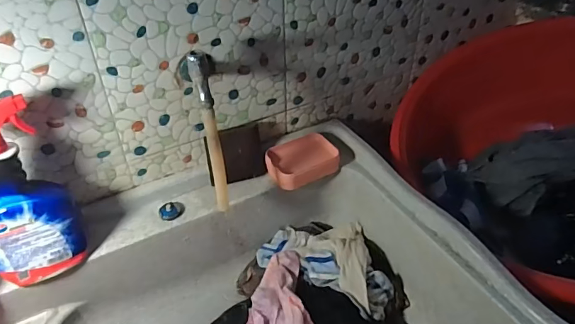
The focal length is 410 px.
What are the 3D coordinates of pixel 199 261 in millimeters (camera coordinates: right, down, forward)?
(-161, 174, 743)

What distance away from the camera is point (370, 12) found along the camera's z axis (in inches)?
28.99

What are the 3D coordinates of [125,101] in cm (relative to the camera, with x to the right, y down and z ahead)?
(-24.8, -9.3, 59.8)

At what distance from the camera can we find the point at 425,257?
0.668 metres

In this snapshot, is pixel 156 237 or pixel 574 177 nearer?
pixel 156 237

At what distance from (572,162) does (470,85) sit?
0.255m

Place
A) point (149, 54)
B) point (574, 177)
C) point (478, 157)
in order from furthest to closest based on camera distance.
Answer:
1. point (478, 157)
2. point (574, 177)
3. point (149, 54)

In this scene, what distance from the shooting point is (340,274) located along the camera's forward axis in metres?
0.711

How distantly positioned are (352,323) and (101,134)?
0.484 m

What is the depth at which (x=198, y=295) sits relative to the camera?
2.556 ft

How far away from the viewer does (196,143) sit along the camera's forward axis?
712mm

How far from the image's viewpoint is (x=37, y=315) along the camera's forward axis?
63.2 centimetres

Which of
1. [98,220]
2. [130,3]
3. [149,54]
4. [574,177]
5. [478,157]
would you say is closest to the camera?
[130,3]

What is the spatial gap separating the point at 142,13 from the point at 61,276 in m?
0.408

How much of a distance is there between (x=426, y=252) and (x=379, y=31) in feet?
1.308

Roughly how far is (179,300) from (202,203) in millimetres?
196

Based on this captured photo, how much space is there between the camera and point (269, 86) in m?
0.719

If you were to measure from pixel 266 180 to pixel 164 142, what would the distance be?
0.195 meters

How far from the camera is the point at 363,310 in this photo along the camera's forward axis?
683mm

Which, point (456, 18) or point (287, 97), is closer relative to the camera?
point (287, 97)

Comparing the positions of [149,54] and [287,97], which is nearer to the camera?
[149,54]

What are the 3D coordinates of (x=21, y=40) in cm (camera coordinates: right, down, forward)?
(-33.8, -15.4, 47.7)

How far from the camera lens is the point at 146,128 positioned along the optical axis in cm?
64.4
